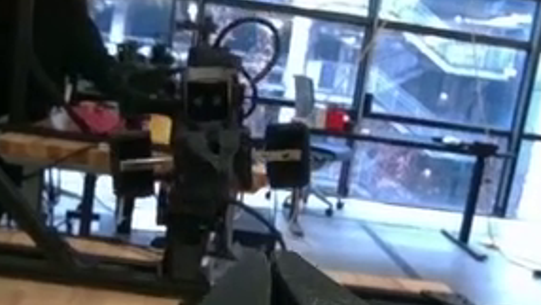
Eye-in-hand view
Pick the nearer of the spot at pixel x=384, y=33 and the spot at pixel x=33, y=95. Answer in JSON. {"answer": "spot at pixel x=33, y=95"}
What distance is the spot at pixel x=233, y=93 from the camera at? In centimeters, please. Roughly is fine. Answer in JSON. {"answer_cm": 59}
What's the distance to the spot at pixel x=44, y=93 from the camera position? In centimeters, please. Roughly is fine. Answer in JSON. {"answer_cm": 189}
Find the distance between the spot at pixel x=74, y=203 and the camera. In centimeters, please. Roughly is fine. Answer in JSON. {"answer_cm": 285}
